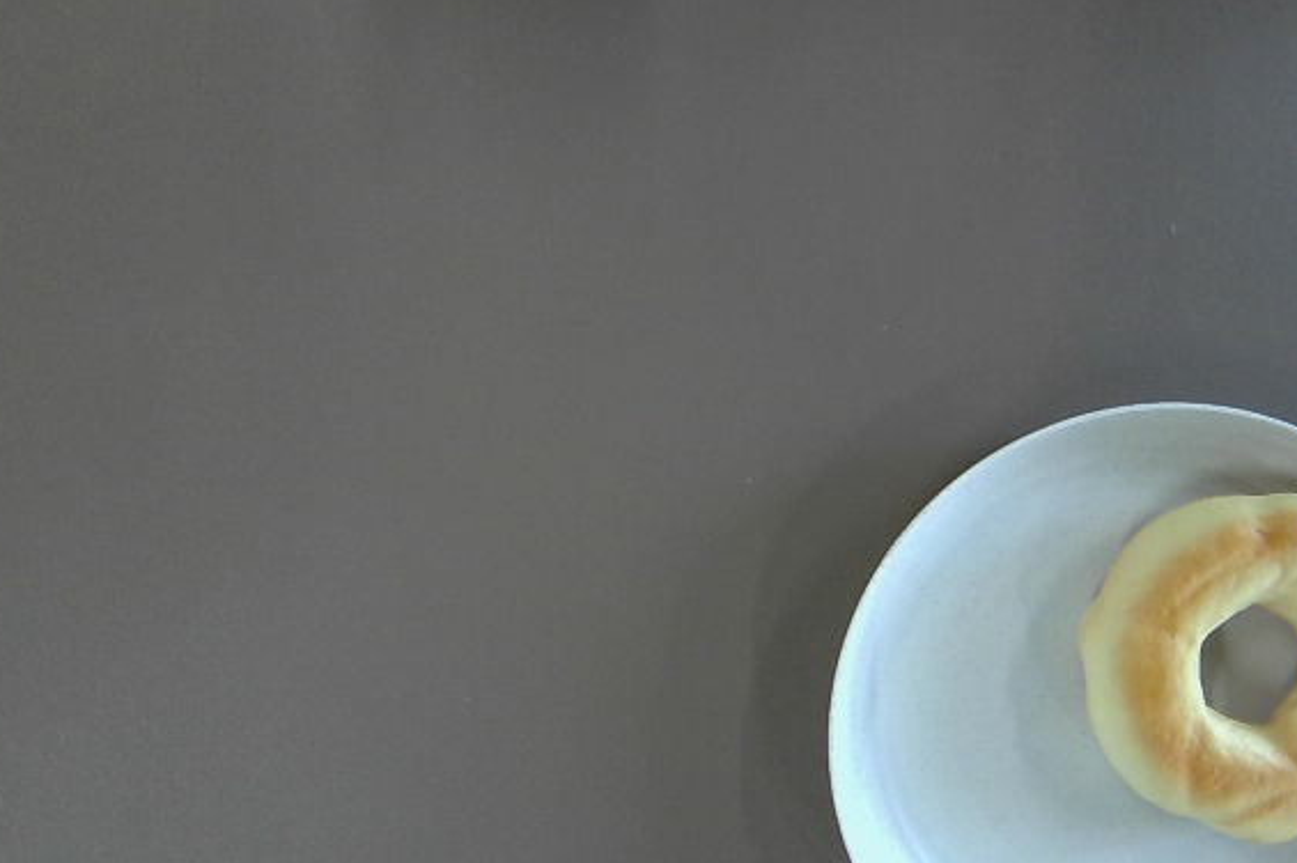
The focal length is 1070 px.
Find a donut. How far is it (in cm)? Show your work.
Pixel: (1288, 554)
Edges: (1236, 496), (1281, 840)
Apparent size = sqrt((1281 - 1236)^2 + (840 - 496)^2) = 347 px
Physical size: about 10.2 cm
Depth = focal length * physical size / apparent size = 1070 * 10.2 / 347 = 31.5 cm
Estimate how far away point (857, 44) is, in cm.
33.7
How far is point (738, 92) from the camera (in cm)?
33.7
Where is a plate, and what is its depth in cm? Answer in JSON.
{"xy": [992, 829], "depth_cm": 33.6}
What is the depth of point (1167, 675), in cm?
31.0
